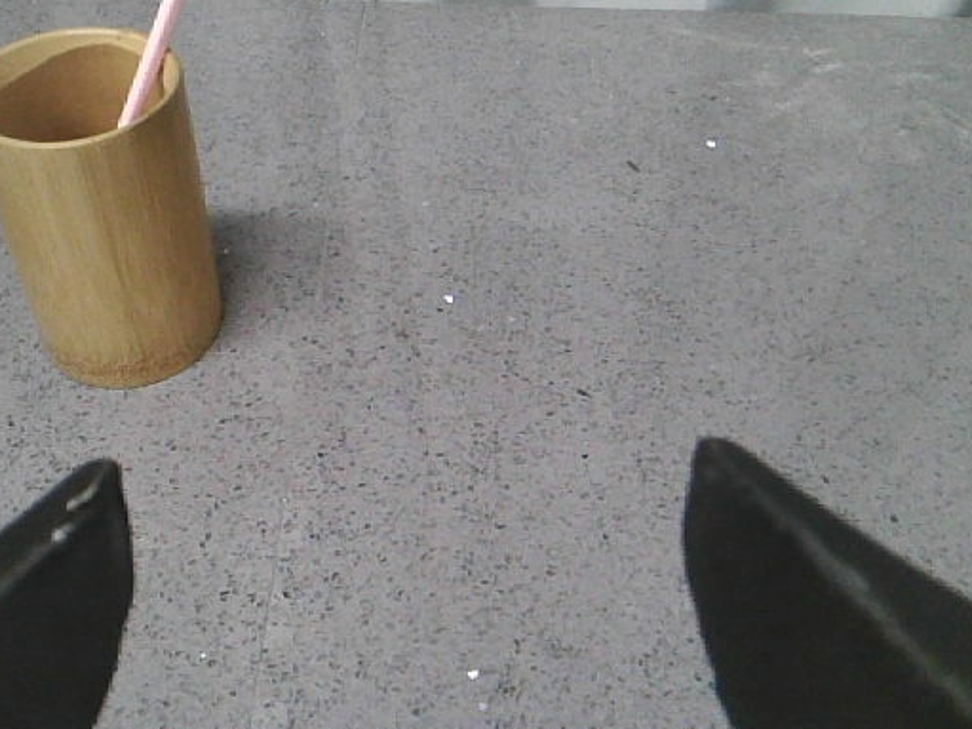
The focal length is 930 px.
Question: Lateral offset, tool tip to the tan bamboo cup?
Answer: Should be 11.1 cm left.

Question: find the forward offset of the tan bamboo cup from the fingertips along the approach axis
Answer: That'd be 22.1 cm.

